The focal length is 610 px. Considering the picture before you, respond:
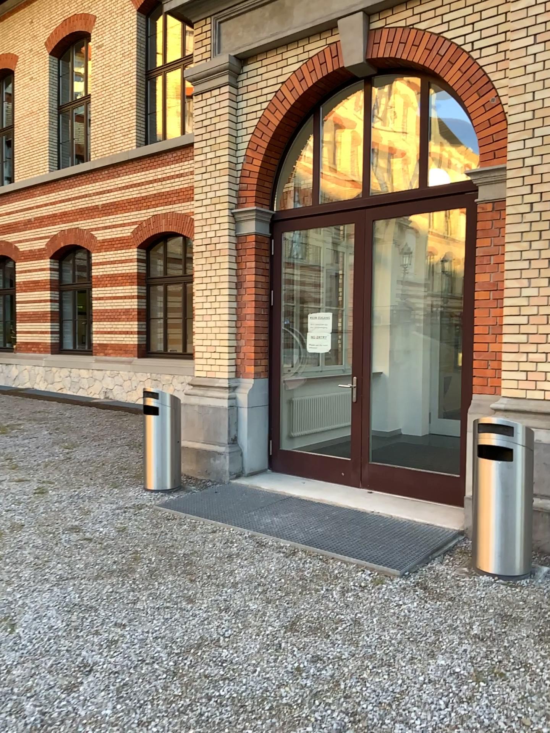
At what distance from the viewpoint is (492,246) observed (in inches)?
189

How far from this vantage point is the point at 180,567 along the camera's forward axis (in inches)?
159

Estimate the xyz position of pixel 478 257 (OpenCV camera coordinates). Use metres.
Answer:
(1.65, -0.82, 4.91)

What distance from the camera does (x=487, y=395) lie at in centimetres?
483

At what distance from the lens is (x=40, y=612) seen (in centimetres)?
341

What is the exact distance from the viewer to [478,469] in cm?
400

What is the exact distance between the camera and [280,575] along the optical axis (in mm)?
3926

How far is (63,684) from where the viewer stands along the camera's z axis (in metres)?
2.76

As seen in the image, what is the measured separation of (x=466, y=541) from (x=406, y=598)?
3.37ft

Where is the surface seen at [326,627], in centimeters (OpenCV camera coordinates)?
(29, 146, 329)

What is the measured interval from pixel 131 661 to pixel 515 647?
1920mm

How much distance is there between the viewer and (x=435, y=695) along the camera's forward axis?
269 centimetres

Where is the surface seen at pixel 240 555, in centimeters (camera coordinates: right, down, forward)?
(-23, 138, 425)

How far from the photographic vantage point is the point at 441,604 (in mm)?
3539
